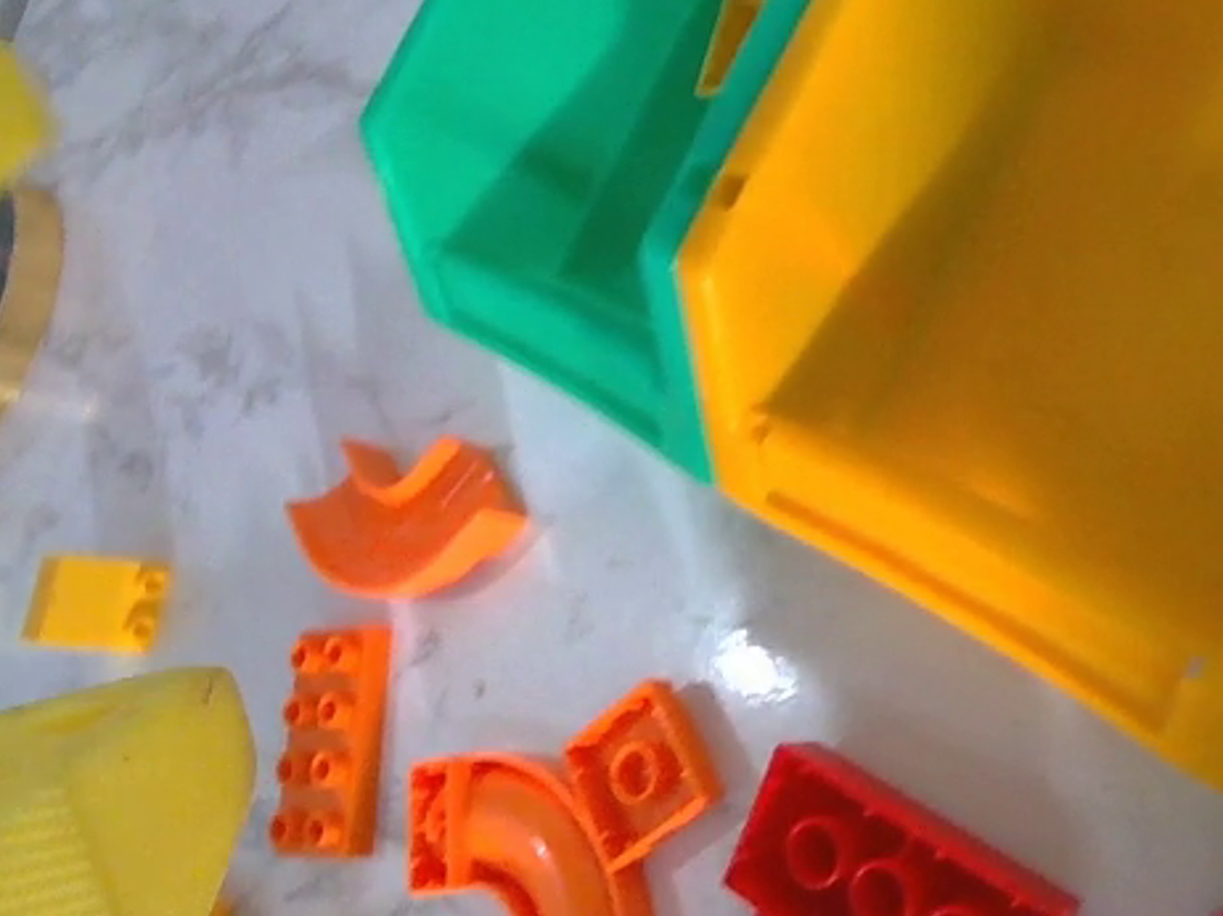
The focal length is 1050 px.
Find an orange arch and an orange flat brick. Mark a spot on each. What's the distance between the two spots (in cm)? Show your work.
Orange arch: at (408, 512), depth: about 31.2 cm
Orange flat brick: at (337, 734), depth: about 30.3 cm
Offset across the image: about 6.6 cm
Depth offset = 31.2 - 30.3 = 0.9 cm
Distance = sqrt(offset across the image^2 + depth offset^2) = sqrt(6.6^2 + 0.9^2) = 6.7 cm
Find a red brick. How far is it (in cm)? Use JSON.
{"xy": [896, 888], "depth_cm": 20.4}
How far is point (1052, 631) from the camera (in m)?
0.186
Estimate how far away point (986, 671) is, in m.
0.226
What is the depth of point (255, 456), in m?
0.380
